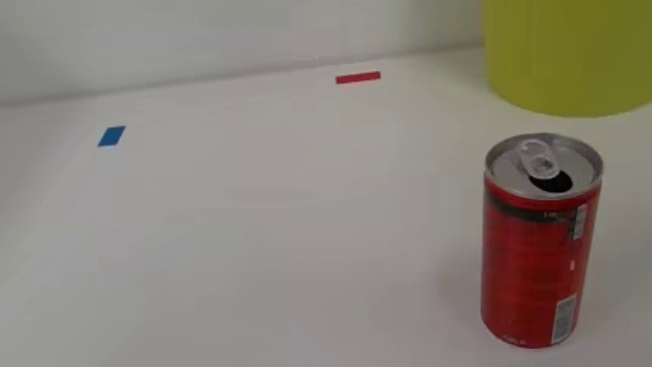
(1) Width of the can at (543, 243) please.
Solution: About 4.9 centimeters
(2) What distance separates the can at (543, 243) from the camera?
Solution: About 26.6 centimeters
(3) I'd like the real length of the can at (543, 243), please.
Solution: About 10.9 centimeters
